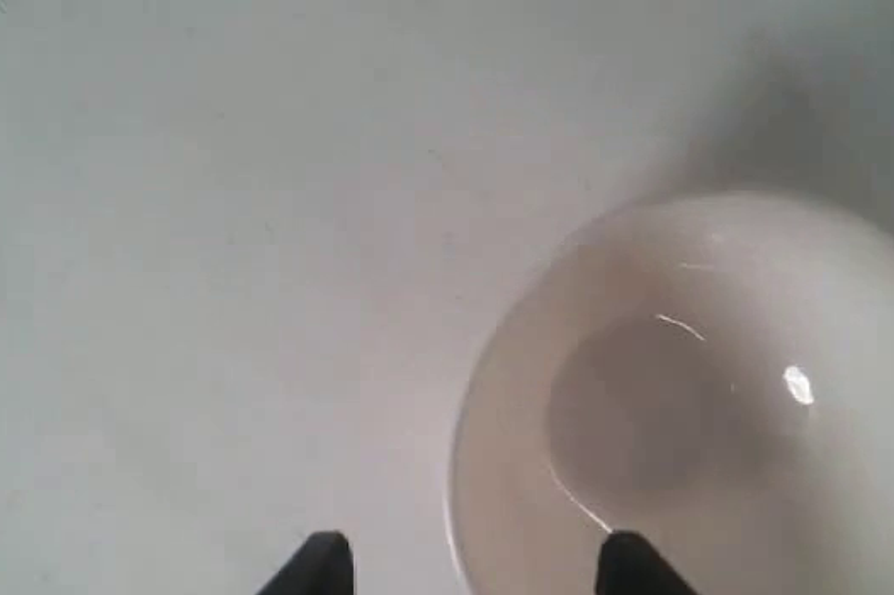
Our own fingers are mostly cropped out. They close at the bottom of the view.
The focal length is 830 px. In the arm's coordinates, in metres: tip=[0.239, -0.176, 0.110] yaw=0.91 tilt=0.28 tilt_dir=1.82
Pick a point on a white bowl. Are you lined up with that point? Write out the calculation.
White bowl: pixel (724, 442)
Spot straight below the gripper: (413, 450)
Offset right in the image ~ 0.079 m
Offset up in the image ~ 0.001 m
Image right, in the arm's axes = (cos(yaw), sin(yaw)) = (cos(0.91), sin(0.91)) = (0.614, 0.790)
Image up, in the arm's axes = (-sin(yaw), cos(yaw)) = (-0.790, 0.614)
Move = offset right * image right + offset up * image up = 0.079 * (0.614, 0.790) + 0.001 * (-0.790, 0.614) = (0.048, 0.063) m
Target = tip + move = (0.239, -0.176) + (0.048, 0.063) = (0.287, -0.113) m
Distance to move = sqrt(0.048**2 + 0.063**2) = 0.079 m
Lined up (within 0.02 m)? 0.079 >= 0.02, so no
